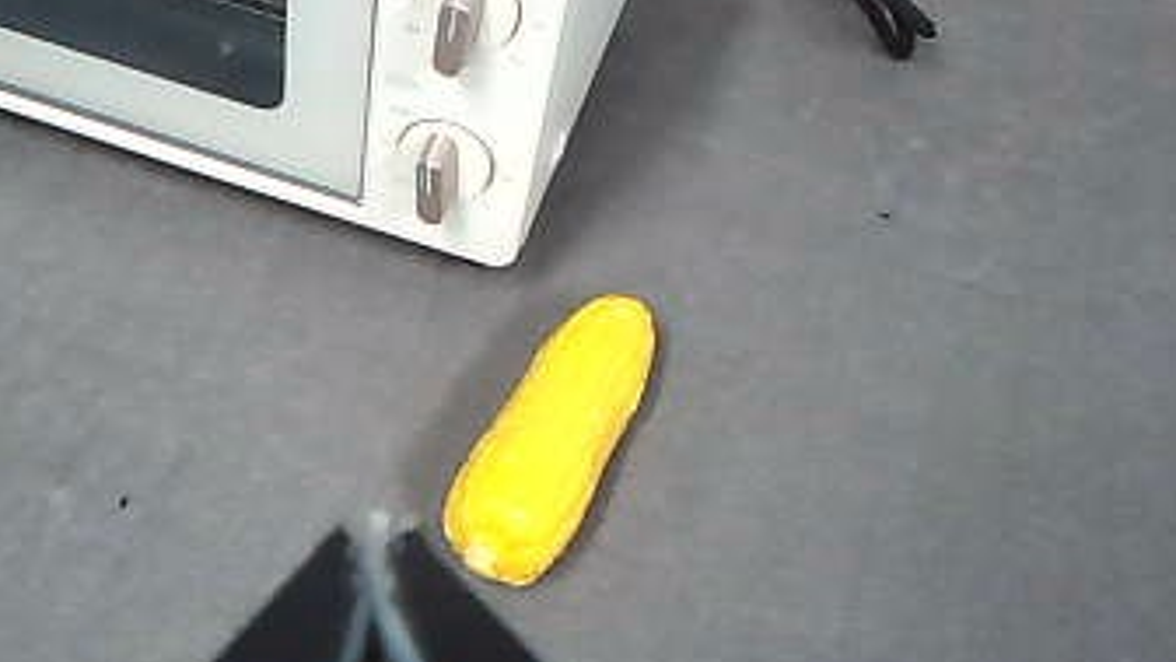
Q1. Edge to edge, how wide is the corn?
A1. around 39 millimetres

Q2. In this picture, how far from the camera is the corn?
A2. around 537 millimetres

